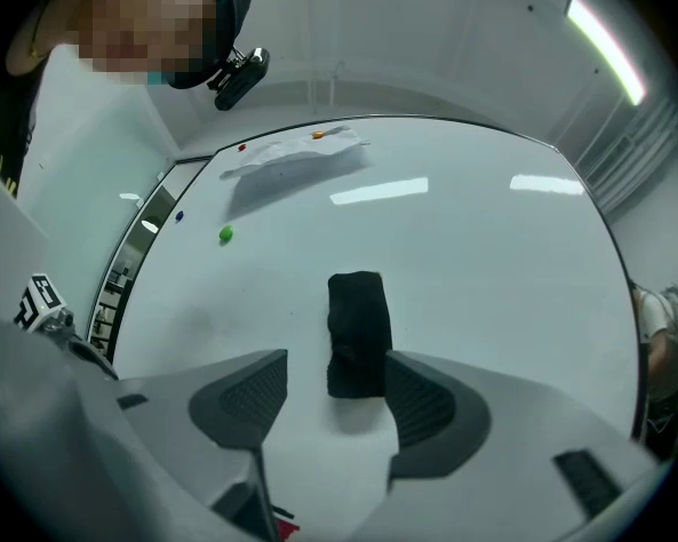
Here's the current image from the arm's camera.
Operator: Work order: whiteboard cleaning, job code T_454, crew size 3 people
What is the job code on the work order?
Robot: T_454
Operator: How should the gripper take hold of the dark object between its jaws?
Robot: Close the jaws gently on its two long sides, then pull it straight off the board.
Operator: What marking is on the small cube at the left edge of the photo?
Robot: A black and white block pattern
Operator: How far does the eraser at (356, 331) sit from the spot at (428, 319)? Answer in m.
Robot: 0.082 meters
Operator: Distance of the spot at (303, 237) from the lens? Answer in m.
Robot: 0.241 meters
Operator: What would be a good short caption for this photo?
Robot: Gripper reaching for a dark object on a whiteboard
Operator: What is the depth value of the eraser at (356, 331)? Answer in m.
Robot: 0.140 meters
